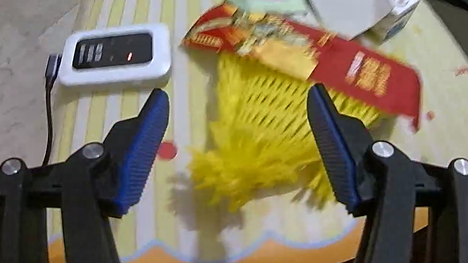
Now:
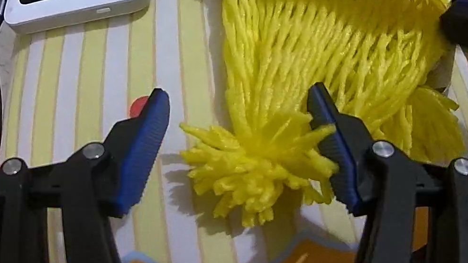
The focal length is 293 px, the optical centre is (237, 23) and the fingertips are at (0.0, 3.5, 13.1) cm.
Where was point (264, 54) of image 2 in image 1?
[242, 107]
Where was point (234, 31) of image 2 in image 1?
[224, 97]
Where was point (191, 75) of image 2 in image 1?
[196, 128]
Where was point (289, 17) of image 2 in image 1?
[260, 86]
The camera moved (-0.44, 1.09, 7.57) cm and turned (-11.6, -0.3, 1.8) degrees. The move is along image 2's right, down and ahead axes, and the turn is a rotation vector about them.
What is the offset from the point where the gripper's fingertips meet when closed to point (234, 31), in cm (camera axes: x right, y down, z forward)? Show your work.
In image 1: (224, 97)
Lens distortion: too large to triangulate
Depth: about 13.3 cm
Right of the camera = (x - centre x) * depth / focal length = (234 - 237) * 13.3 / 293 = -0.1 cm
Down from the camera = (y - centre y) * depth / focal length = (31 - 23) * 13.3 / 293 = 0.4 cm
From the fingertips = (right, down, depth) - fingertips = (-0.1, 0.4, 13.3) - (0.0, 3.5, 13.1) = (-0.1, -3.1, 0.2) cm
Between the fingers? no
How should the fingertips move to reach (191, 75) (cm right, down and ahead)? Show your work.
In image 1: (196, 128)
Lens distortion: too large to triangulate
Depth: about 14.0 cm
Right of the camera = (x - centre x) * depth / focal length = (191 - 237) * 14.0 / 293 = -2.2 cm
Down from the camera = (y - centre y) * depth / focal length = (75 - 23) * 14.0 / 293 = 2.5 cm
From the fingertips = (right, down, depth) - fingertips = (-2.2, 2.5, 14.0) - (0.0, 3.5, 13.1) = (-2.2, -1.0, 0.9) cm
Between the fingers? maybe
